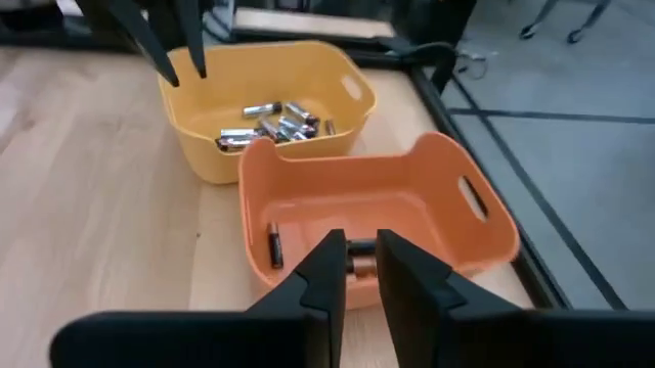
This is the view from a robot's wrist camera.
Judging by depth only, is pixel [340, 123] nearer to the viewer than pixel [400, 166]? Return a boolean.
False
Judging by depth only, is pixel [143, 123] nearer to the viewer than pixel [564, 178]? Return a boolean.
True
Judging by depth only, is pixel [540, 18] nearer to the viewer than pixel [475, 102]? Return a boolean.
False
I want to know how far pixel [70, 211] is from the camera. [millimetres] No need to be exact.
Looks like 290 millimeters.
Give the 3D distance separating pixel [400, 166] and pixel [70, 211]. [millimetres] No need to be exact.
Looks like 308 millimeters.
